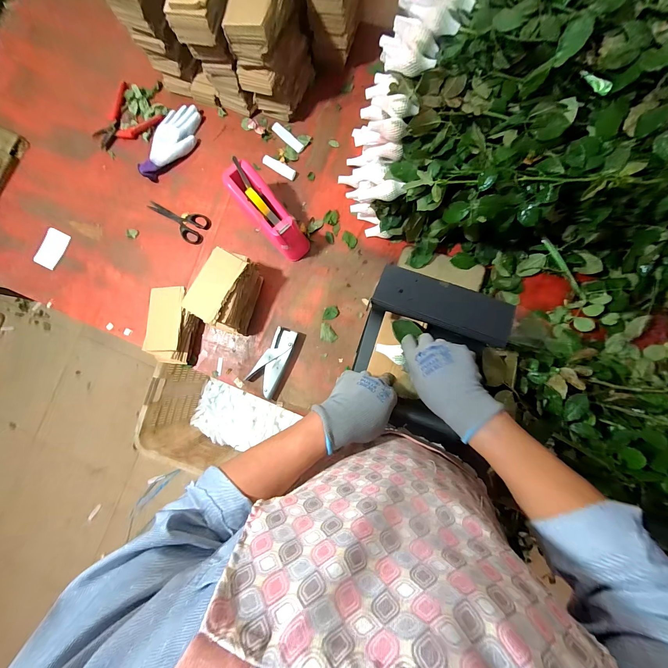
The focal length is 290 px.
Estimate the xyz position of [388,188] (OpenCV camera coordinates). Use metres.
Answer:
(0.094, -0.249, 0.491)

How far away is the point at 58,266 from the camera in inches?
28.25

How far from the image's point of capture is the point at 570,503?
0.289m

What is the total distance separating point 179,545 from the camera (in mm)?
279

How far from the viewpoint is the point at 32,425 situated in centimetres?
146.2

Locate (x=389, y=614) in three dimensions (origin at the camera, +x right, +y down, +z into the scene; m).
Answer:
(0.033, 0.164, 0.168)

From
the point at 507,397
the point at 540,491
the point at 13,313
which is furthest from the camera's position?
the point at 13,313

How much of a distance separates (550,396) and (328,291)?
0.450m

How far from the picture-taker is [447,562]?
0.674 feet

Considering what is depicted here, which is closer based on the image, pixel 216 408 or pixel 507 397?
pixel 507 397

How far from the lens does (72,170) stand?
71.0 centimetres

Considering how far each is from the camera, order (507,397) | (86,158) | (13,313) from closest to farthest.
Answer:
(507,397) < (86,158) < (13,313)

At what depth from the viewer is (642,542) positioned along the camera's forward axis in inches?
10.32

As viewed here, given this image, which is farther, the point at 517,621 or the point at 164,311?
the point at 164,311

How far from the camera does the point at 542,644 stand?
0.528 ft

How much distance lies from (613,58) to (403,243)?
39.8cm

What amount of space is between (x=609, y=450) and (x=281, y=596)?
0.585 m

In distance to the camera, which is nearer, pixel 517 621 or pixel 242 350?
pixel 517 621

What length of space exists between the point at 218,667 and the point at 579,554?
32.6cm

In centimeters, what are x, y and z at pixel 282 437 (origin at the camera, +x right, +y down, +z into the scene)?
(-6.5, 13.0, 36.1)

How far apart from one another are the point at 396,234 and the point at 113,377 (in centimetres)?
160.8

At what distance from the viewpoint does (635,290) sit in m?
0.547

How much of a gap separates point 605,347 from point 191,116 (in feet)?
3.439
